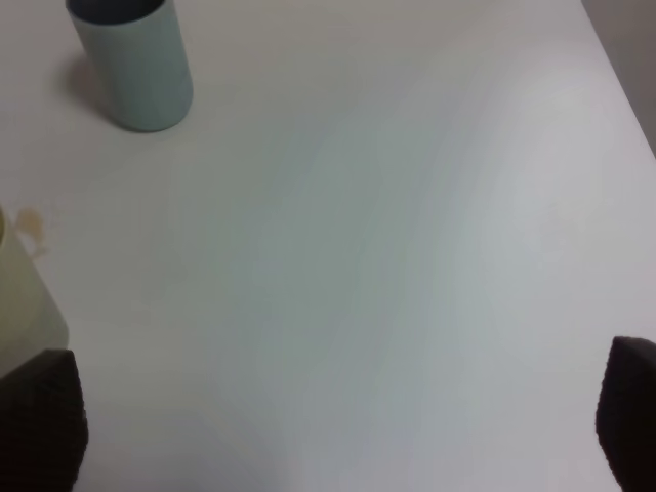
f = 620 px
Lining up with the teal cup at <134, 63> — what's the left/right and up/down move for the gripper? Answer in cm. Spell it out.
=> Left by thirteen centimetres, then up by three centimetres.
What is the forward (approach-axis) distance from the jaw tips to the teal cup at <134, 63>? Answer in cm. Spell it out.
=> Thirty-two centimetres.
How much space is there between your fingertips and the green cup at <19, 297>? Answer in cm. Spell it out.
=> Twenty-three centimetres.
